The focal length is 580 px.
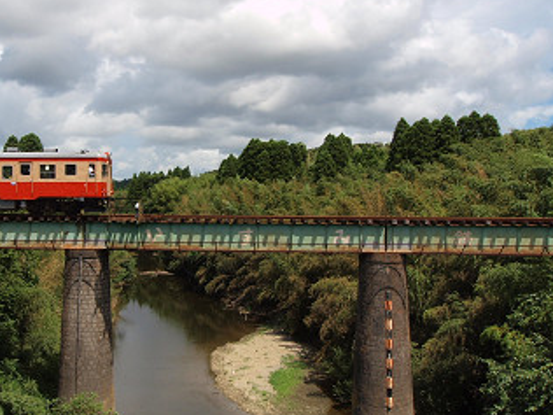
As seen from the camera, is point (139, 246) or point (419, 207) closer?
point (139, 246)

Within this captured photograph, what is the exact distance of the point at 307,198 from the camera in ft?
146

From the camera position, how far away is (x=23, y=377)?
74.5 feet

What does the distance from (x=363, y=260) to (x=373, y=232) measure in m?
1.08

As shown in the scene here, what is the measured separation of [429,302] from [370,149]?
44234 mm

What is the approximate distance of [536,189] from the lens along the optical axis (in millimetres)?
24628

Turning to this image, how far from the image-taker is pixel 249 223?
20851 mm

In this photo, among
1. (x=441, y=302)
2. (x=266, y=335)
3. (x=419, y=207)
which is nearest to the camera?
(x=441, y=302)

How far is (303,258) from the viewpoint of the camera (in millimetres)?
37481

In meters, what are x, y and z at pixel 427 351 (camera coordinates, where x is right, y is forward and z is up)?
(6.06, 25.26, -5.86)

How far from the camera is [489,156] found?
38971 mm

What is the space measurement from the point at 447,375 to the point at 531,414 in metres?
5.68

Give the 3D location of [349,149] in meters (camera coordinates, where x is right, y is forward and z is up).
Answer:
(6.95, 58.68, 5.82)

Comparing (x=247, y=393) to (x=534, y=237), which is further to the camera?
(x=247, y=393)

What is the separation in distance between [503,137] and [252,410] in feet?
94.9

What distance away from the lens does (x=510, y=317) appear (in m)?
21.3

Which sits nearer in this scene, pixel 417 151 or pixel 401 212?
pixel 401 212

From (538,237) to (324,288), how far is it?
14041mm

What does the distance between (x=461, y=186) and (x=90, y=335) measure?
20.1 meters

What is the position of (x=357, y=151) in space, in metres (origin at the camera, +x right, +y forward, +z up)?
(8.64, 65.07, 6.25)

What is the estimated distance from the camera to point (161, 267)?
69.7 metres

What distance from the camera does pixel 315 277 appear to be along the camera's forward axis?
37.7 meters

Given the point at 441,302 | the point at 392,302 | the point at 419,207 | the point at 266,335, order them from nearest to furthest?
the point at 392,302 → the point at 441,302 → the point at 419,207 → the point at 266,335
